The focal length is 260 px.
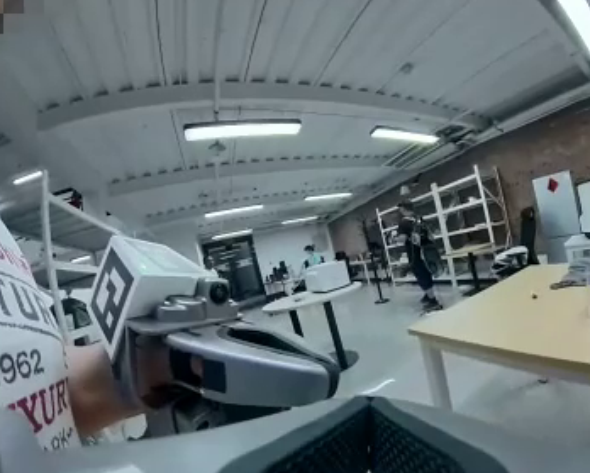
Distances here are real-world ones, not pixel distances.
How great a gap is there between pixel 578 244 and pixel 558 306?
1.585 m

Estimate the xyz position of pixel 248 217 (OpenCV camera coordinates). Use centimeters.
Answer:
(-108.4, -43.6, 622.5)

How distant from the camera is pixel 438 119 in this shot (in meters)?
3.392

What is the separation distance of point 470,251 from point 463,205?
3.227 ft

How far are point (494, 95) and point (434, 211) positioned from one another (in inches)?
103.92

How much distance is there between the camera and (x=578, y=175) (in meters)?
2.285

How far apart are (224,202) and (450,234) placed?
486.2 centimetres

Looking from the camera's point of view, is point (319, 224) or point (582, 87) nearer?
point (582, 87)

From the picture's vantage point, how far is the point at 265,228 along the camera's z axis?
20.720 ft

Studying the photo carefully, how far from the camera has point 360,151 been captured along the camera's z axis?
497.7 cm

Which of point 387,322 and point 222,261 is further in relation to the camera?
point 222,261

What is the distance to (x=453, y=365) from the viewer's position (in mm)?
1617

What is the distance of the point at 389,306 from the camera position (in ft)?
14.248

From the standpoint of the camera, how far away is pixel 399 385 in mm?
1708

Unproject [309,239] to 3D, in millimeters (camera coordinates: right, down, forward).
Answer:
(345, 79, 6437)

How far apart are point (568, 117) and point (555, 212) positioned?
160.9 centimetres

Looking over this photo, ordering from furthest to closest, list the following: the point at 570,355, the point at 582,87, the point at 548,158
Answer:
the point at 548,158, the point at 582,87, the point at 570,355

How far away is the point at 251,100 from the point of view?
2.604 m

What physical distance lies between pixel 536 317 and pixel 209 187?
5.437 metres

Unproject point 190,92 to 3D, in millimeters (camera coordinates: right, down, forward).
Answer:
(-1052, -1375, 2431)

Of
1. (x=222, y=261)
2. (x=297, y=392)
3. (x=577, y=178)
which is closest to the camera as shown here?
(x=297, y=392)

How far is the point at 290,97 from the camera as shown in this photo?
2.687 metres

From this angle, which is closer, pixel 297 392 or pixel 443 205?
pixel 297 392
